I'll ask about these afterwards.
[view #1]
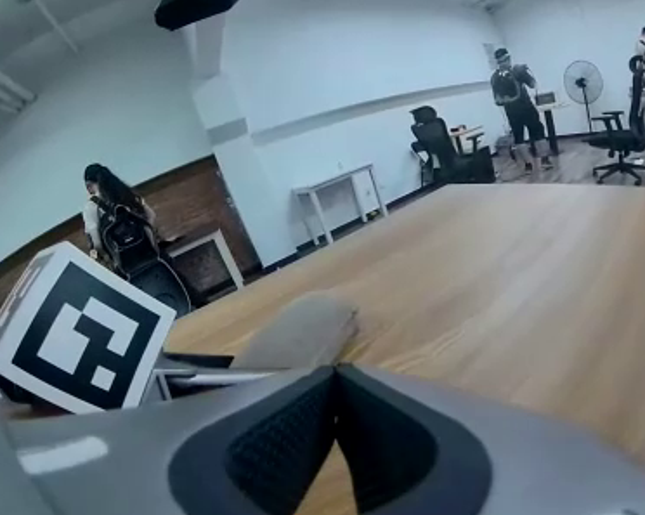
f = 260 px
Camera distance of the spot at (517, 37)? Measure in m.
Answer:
3.28 meters
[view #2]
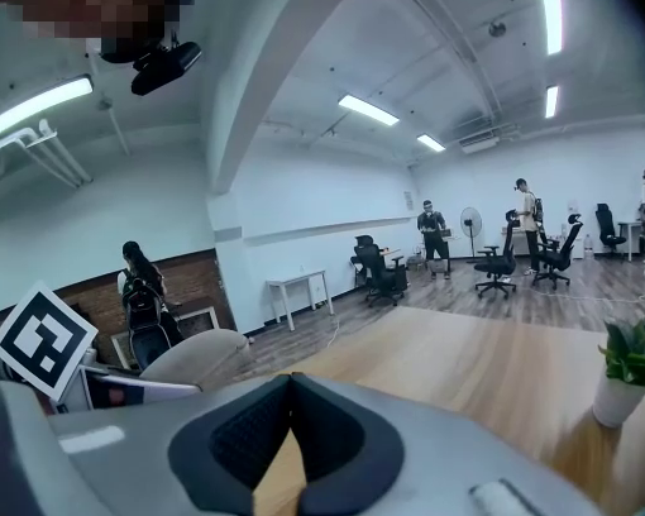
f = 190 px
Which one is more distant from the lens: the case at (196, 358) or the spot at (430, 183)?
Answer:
the spot at (430, 183)
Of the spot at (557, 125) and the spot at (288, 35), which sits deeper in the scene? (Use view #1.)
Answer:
the spot at (557, 125)
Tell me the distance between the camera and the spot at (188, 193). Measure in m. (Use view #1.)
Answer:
2.51 meters
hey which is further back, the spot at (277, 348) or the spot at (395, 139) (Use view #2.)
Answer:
the spot at (395, 139)
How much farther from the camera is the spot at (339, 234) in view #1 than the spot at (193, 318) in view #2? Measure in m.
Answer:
1.00 meters
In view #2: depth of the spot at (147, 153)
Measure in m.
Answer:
1.85 meters
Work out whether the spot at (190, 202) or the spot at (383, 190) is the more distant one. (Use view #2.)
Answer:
the spot at (383, 190)
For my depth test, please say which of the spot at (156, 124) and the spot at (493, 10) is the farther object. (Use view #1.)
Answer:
the spot at (493, 10)
